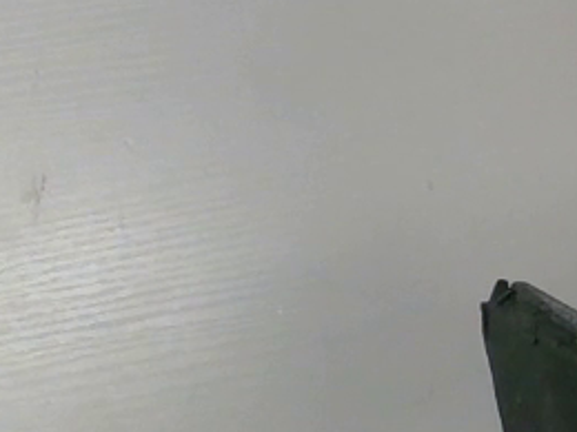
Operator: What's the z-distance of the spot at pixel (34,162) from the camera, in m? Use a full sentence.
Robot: Seen from the camera, the spot at pixel (34,162) lies at a depth of 0.318 m.
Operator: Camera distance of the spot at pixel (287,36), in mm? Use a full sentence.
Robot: The z-distance from the camera to the spot at pixel (287,36) is 337 mm.
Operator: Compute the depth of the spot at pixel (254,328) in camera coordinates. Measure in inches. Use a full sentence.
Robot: The z-distance from the camera to the spot at pixel (254,328) is 12.0 in.
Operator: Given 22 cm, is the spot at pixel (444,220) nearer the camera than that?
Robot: No
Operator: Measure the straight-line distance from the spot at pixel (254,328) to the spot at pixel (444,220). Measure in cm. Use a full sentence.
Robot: The actual distance between the spot at pixel (254,328) and the spot at pixel (444,220) is close to 7.2 cm.
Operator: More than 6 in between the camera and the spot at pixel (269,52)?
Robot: Yes
